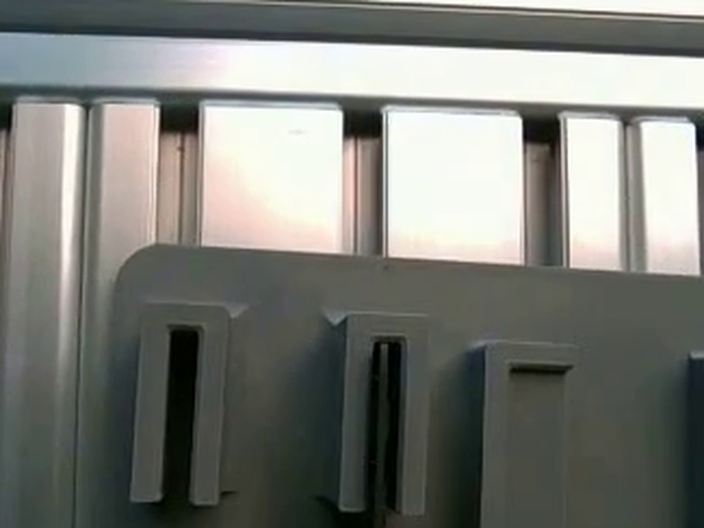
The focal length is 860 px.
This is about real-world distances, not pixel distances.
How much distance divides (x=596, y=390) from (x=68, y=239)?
0.11 m

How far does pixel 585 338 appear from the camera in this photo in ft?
0.60

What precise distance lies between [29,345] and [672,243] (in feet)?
0.46

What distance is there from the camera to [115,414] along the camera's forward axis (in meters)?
0.17

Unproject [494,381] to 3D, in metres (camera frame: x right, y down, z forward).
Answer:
(0.027, 0.023, 0.167)

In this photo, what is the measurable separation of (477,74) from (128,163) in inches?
3.08

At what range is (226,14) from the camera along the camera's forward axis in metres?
0.19

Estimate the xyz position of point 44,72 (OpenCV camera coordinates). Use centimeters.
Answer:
(-6.5, -4.1, 18.0)

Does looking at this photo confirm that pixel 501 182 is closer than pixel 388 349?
No

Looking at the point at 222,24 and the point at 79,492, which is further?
the point at 222,24

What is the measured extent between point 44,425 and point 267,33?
96mm

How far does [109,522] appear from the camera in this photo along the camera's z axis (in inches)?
6.48

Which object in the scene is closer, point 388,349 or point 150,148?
point 388,349

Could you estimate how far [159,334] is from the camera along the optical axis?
0.483ft

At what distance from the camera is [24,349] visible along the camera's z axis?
6.75 inches

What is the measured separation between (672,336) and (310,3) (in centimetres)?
10.5

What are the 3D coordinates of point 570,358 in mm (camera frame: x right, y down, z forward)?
(43, 19, 171)

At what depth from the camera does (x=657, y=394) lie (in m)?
0.18

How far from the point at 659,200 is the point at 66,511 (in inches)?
5.66

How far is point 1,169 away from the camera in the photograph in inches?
7.00

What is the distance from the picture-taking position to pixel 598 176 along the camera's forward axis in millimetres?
195
